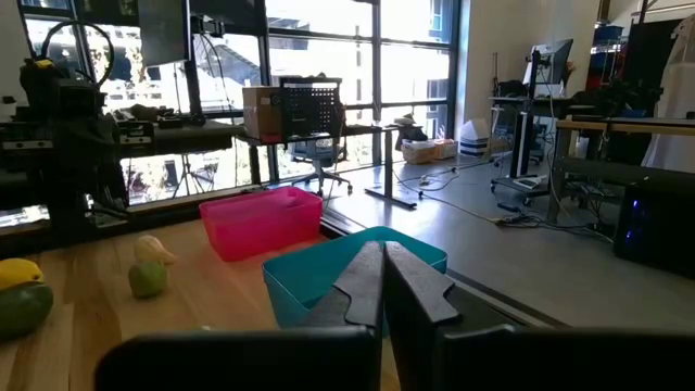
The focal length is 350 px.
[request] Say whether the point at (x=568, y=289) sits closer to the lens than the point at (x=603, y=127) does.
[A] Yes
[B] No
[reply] A
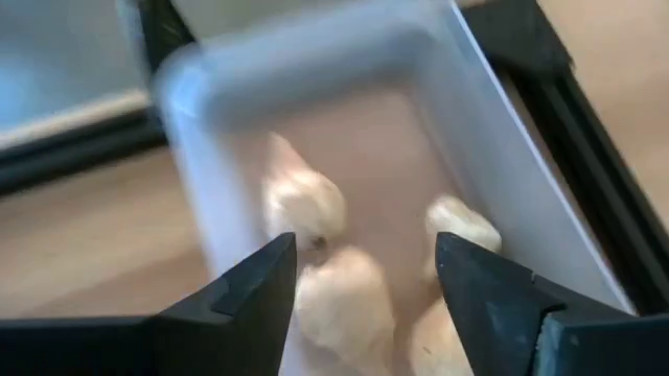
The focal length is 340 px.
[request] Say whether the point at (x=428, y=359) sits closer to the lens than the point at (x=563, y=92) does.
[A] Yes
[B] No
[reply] A
